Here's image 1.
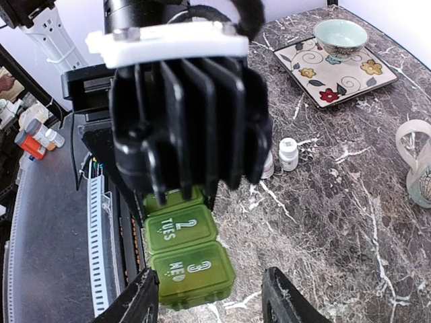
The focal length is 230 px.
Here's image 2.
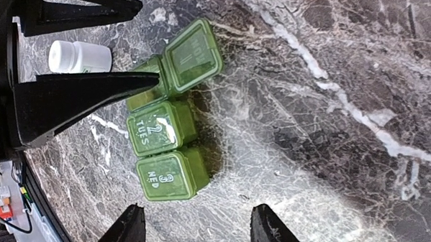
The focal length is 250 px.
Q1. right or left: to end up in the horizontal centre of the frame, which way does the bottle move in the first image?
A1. Left

